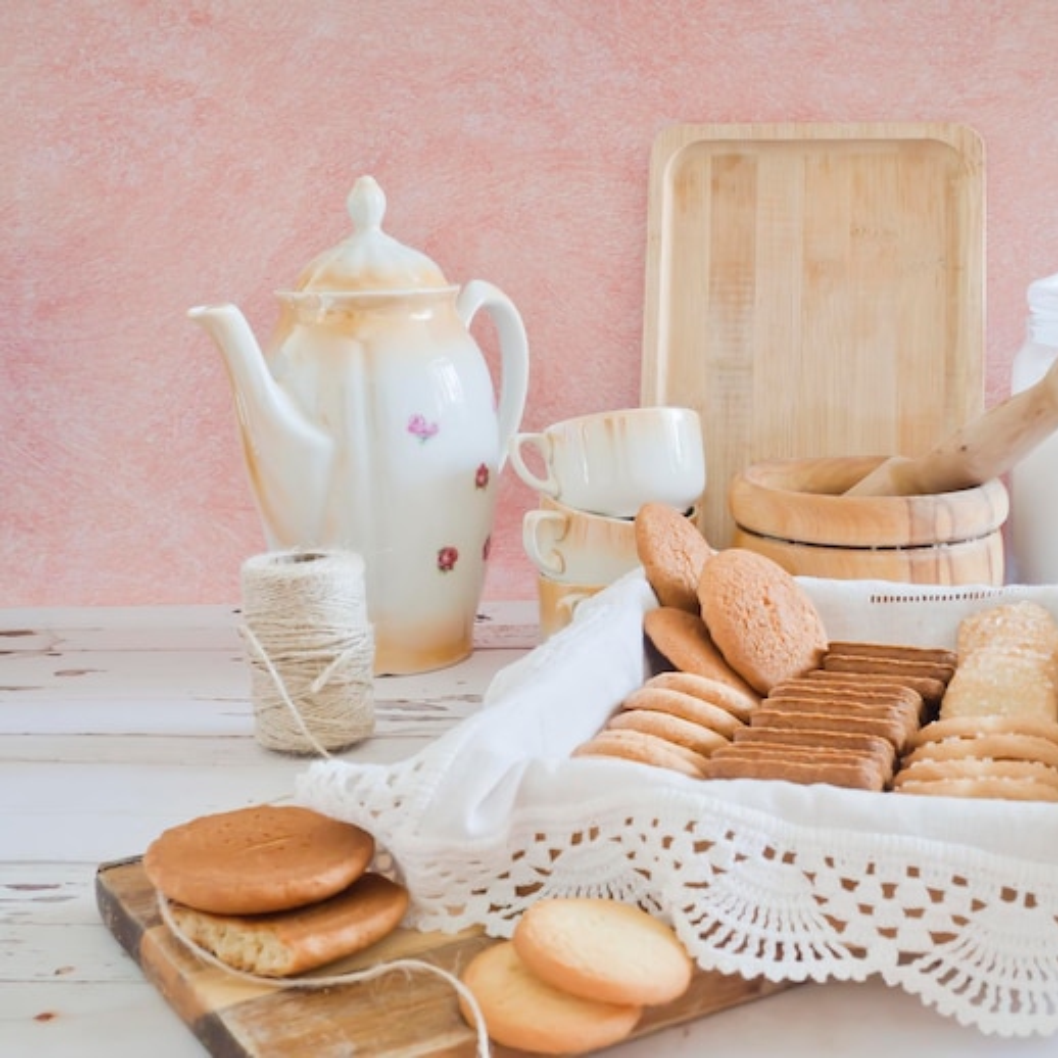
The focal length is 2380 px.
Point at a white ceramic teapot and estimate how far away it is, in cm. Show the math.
Position in the image: (382, 429)
Opposite edges: (358, 180), (431, 666)
Span in pixels = sqrt((431 - 358)^2 + (666 - 180)^2) = 491 px
True span ≈ 26.4 cm
Distance = focal length * true span / span in pixels = 2380 * 26.4 / 491 = 128.0 cm
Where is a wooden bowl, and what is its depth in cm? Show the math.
Position in the image: (867, 525)
Opposite edges: (730, 503), (1001, 546)
Span in pixels = sqrt((1001 - 730)^2 + (546 - 503)^2) = 274 px
True span ≈ 14.0 cm
Distance = focal length * true span / span in pixels = 2380 * 14.0 / 274 = 121.6 cm
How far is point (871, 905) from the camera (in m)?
0.899
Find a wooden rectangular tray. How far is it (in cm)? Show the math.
Position in the image: (813, 291)
Opposite edges: (703, 527), (911, 123)
Span in pixels = sqrt((911 - 703)^2 + (527 - 123)^2) = 454 px
True span ≈ 26.8 cm
Distance = focal length * true span / span in pixels = 2380 * 26.8 / 454 = 140.5 cm
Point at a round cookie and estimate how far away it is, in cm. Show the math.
Position in the image: (299, 930)
Opposite edges: (188, 938), (407, 909)
Span in pixels = sqrt((407 - 188)^2 + (938 - 909)^2) = 221 px
True span ≈ 8.6 cm
Distance = focal length * true span / span in pixels = 2380 * 8.6 / 221 = 92.6 cm
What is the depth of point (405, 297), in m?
1.270
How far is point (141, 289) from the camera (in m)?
1.425
